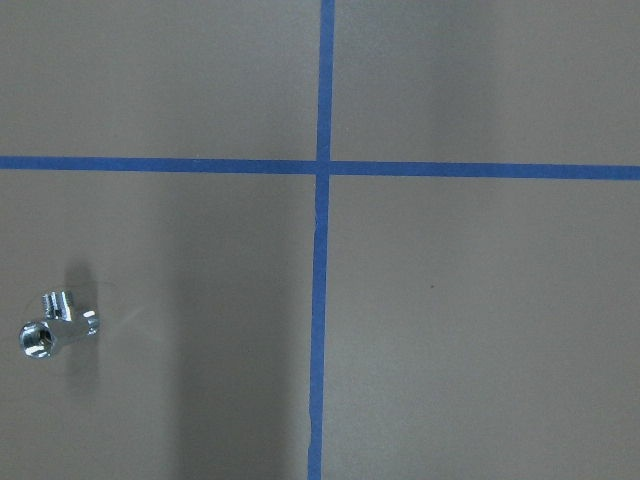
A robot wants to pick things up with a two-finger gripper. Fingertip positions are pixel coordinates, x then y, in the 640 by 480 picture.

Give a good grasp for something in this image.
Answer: [[31, 312], [96, 342]]

